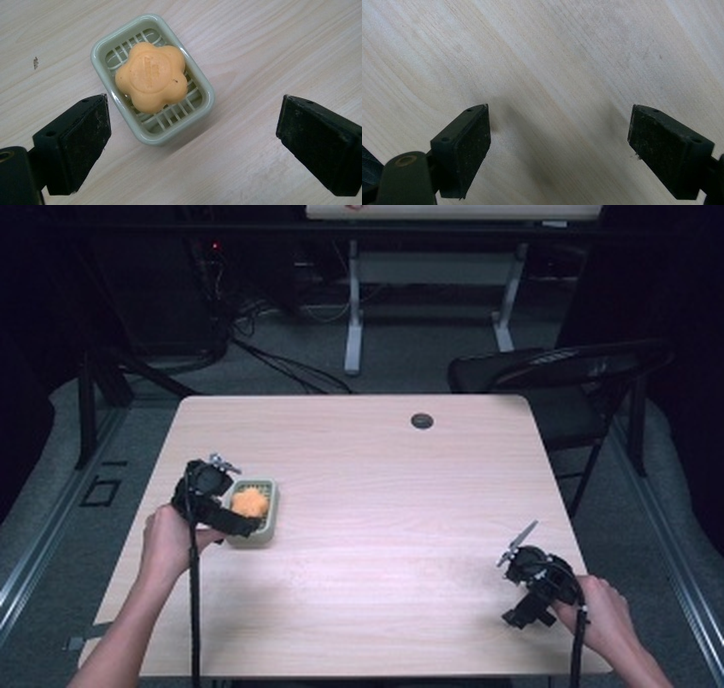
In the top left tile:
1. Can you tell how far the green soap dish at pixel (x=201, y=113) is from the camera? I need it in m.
0.169 m from the camera.
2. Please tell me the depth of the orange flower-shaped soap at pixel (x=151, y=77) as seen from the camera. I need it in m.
Roughly 0.157 m from the viewpoint.
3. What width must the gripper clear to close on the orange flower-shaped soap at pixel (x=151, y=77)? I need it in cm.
About 6.6 cm.
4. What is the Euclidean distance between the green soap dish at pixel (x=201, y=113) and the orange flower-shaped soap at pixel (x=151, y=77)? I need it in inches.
approx 2.1 in
